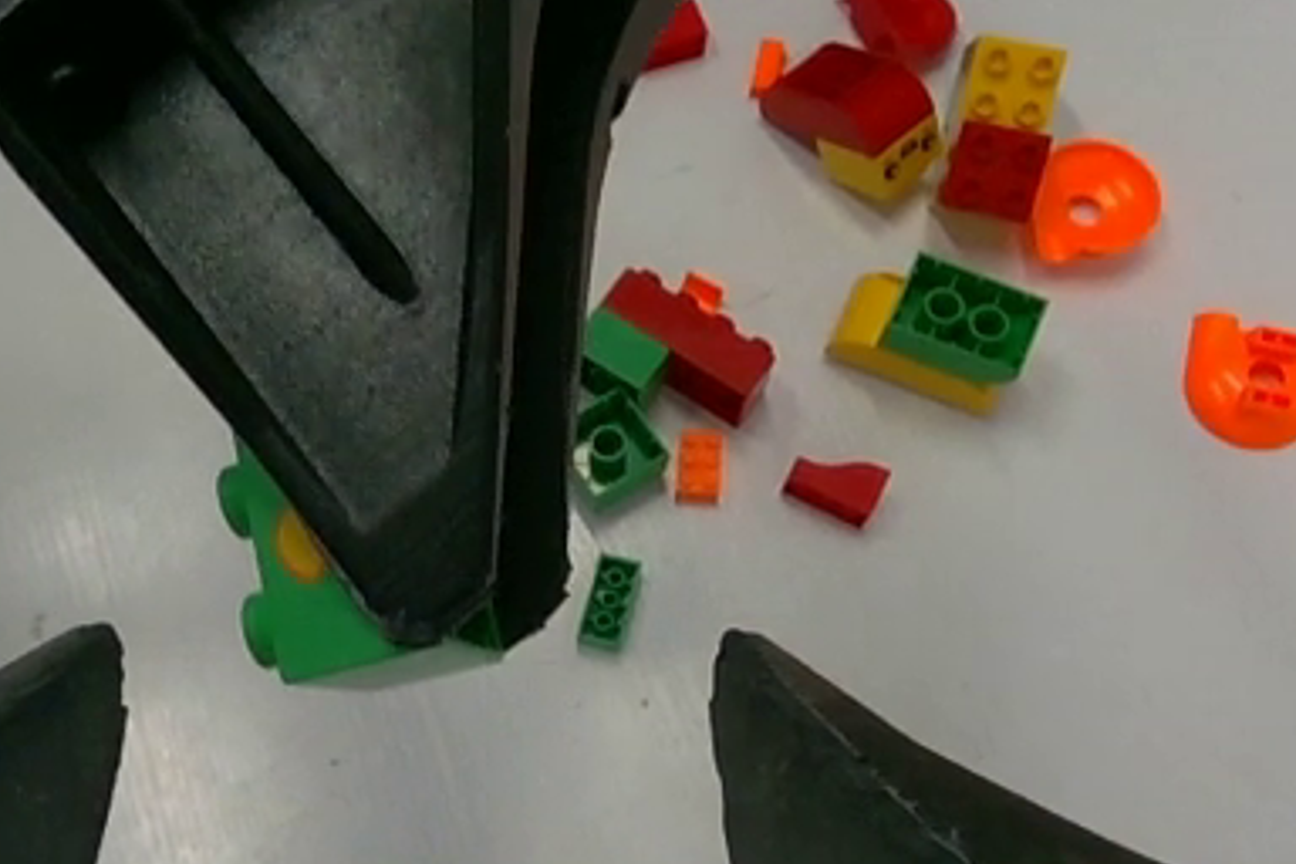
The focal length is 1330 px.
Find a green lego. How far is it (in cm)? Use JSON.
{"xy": [960, 325], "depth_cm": 46.2}
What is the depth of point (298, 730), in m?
0.469
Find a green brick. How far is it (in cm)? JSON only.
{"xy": [622, 460], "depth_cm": 47.5}
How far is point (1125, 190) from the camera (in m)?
0.490
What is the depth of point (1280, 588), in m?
0.457
